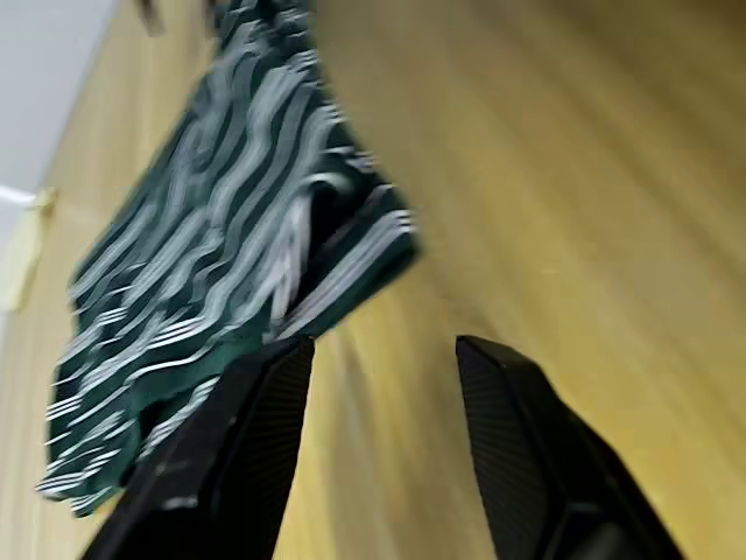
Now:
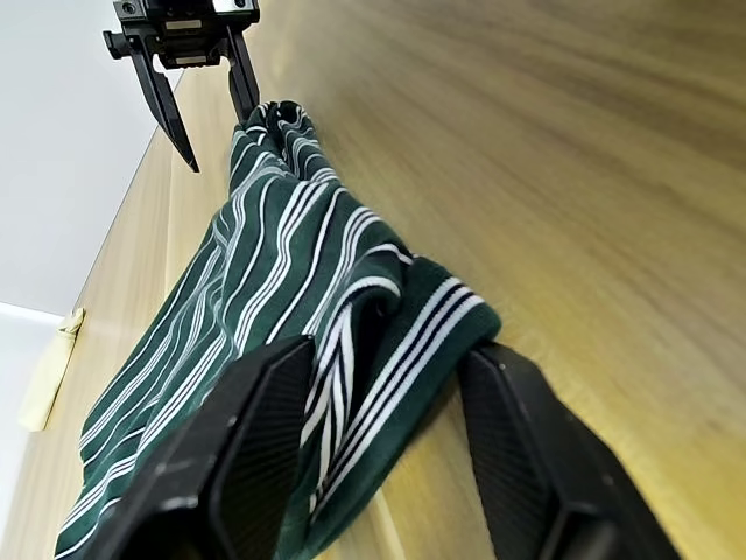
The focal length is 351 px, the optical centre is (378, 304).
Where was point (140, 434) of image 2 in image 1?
[127, 291]
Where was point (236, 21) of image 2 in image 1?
out of view
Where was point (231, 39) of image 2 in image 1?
out of view
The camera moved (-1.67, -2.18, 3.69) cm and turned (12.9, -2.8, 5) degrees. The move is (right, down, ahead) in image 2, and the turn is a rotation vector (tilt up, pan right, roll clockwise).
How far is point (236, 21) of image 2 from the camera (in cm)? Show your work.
Match in image 1: out of view, so can't triangulate
Depth ≈ 24.8 cm
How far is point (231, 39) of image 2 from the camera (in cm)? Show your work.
Match in image 1: out of view, so can't triangulate
Depth ≈ 25.5 cm
